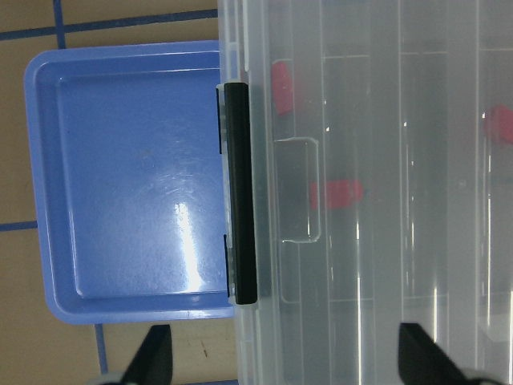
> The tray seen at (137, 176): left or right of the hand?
Confirmed: left.
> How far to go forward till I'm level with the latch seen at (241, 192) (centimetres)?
14.2 centimetres.
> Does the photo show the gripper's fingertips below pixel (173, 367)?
No.
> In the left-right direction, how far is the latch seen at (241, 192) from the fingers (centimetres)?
Around 2.6 centimetres to the left.
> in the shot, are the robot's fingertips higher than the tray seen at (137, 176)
No.
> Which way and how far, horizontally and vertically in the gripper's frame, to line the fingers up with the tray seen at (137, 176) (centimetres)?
Go 16.5 centimetres to the left and 4.7 centimetres up.
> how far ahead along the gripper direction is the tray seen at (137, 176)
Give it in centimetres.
The tray seen at (137, 176): 31.4 centimetres.
